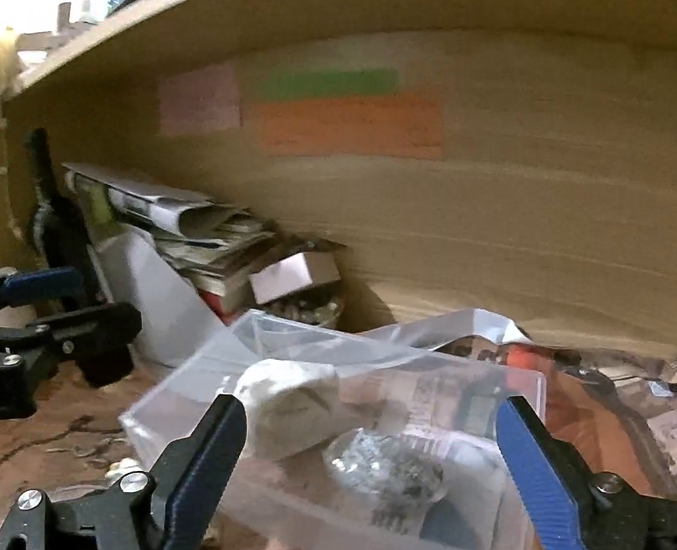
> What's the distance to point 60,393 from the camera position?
around 367 millimetres
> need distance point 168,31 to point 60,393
around 394 millimetres
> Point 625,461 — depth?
around 236 millimetres
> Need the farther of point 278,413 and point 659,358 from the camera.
point 659,358
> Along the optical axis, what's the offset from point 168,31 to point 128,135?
around 283 millimetres
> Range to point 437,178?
around 372 millimetres
